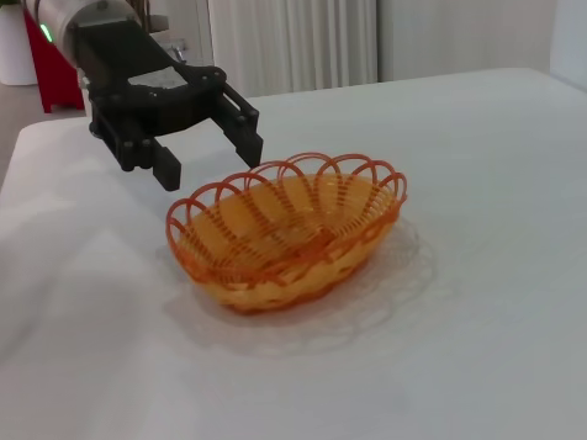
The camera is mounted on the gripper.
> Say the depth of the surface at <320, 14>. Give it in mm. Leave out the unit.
1772
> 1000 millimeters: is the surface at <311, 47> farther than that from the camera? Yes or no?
yes
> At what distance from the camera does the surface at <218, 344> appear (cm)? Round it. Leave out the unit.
42
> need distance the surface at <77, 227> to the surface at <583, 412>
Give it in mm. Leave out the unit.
383
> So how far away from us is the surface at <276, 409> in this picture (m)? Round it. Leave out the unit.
0.37
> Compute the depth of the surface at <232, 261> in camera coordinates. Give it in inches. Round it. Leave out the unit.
19
